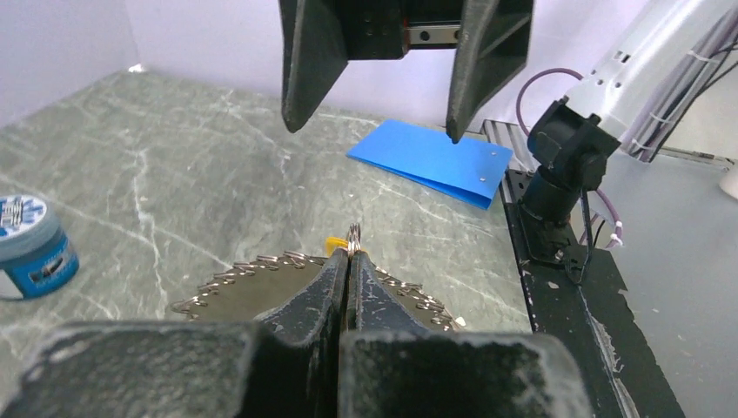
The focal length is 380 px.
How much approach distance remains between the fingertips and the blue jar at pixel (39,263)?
8.1 centimeters
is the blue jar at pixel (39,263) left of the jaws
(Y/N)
Y
